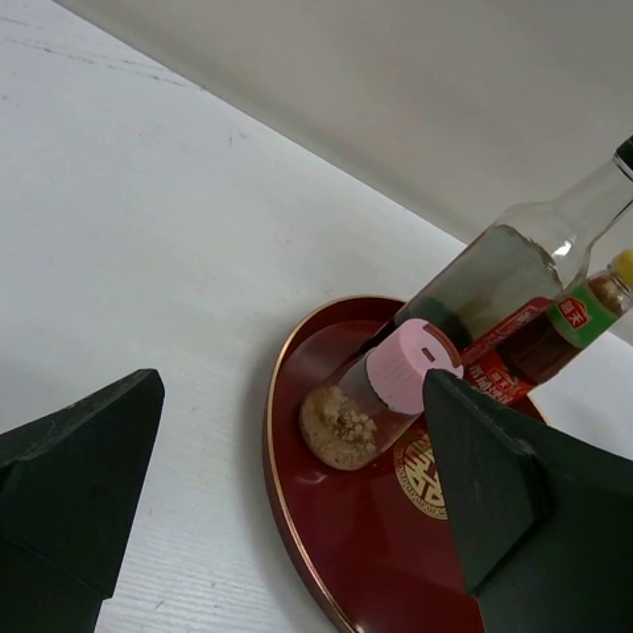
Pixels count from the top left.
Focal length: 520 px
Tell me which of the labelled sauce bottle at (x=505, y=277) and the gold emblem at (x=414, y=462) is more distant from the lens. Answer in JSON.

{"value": "gold emblem"}

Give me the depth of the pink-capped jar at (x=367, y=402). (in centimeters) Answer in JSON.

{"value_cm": 30.6}

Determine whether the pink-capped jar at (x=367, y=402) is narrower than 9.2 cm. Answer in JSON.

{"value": true}

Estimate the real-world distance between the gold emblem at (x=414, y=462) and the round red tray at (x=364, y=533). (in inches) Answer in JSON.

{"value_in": 3.2}

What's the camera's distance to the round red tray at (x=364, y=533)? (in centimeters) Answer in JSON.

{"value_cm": 32.9}

